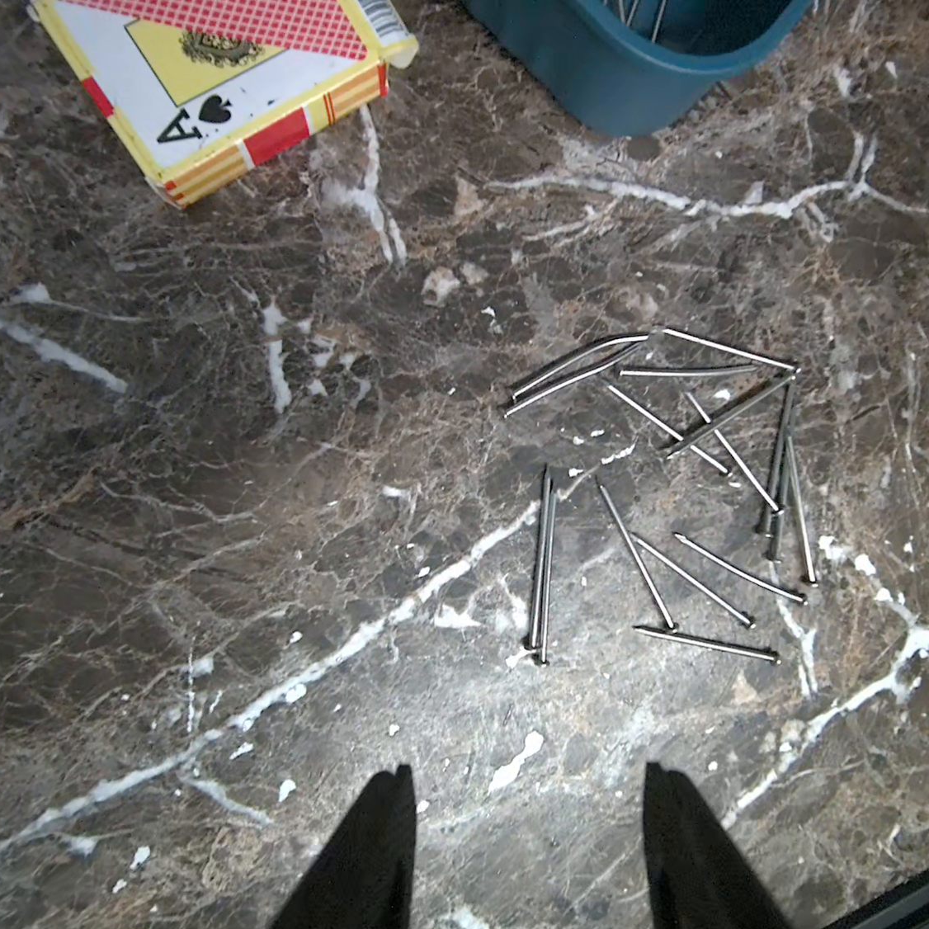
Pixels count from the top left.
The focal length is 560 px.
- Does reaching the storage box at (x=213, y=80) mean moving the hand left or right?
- left
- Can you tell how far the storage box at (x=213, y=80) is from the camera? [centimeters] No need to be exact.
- around 19 cm
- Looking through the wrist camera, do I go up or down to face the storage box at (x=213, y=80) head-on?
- up
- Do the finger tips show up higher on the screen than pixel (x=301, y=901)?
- yes
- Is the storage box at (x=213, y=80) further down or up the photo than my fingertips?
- up
